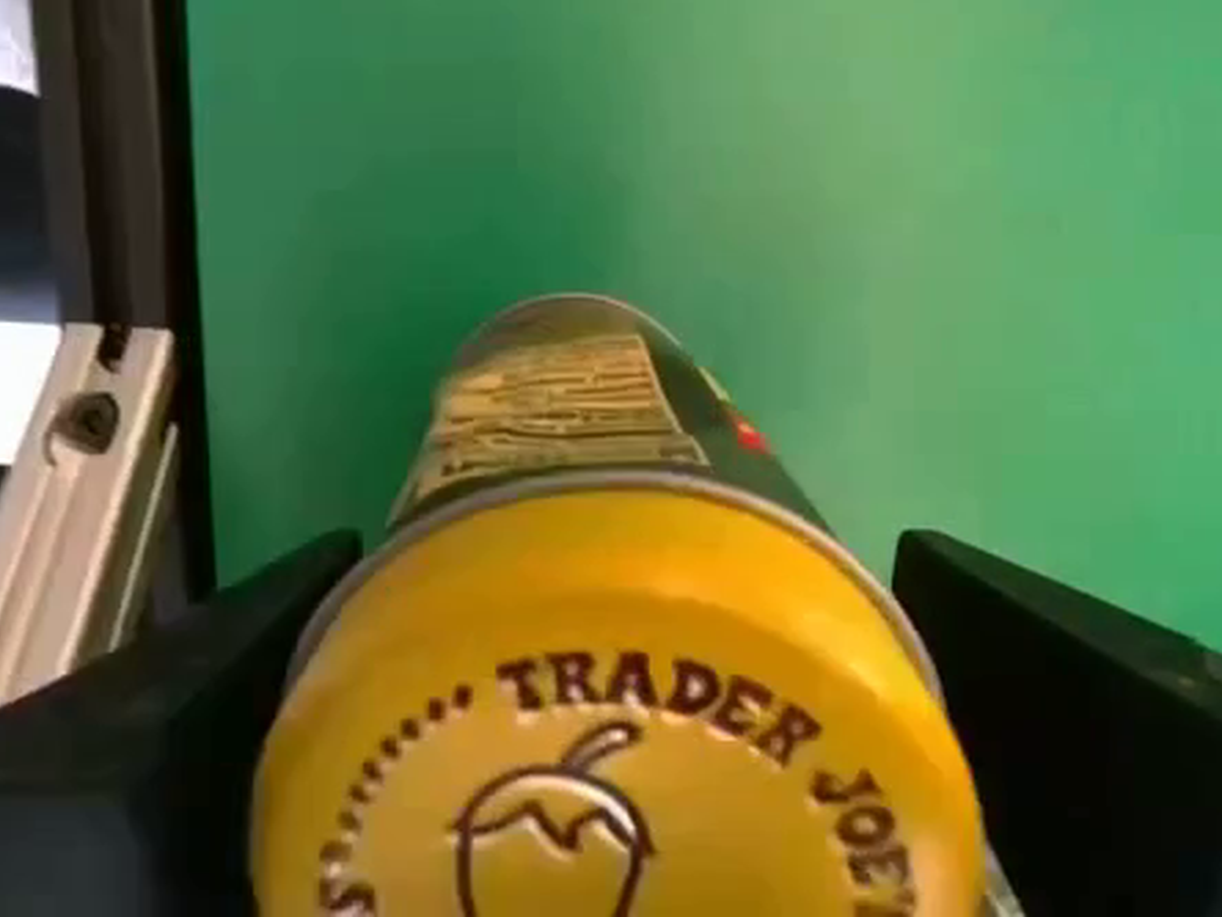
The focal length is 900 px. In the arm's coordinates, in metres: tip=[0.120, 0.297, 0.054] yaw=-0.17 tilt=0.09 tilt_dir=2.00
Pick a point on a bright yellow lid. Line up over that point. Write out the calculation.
Bright yellow lid: pixel (615, 725)
Where the gripper would land: (635, 446)
Gap right in the image ≈ -0.004 m
Gap up in the image ≈ 0.017 m, after correcting for the viewing angle (in raw pixels, the point is below the landing spot)
Image right, in the arm's axes = (cos(yaw), sin(yaw)) = (cos(-0.17), sin(-0.17)) = (0.986, -0.169)
Image up, in the arm's axes = (-sin(yaw), cos(yaw)) = (0.169, 0.986)
Move = gap right × image right + gap up × image up = -0.004 × (0.986, -0.169) + 0.017 × (0.169, 0.986) = (-0.001, 0.017) m
Goal = tip + move = (0.120, 0.297) + (-0.001, 0.017) = (0.119, 0.314) m
Length of the move = √((-0.001)² + 0.017²) = 0.017 m
Lined up to begin with (within 0.02 m)? 0.017 < 0.02, so yes
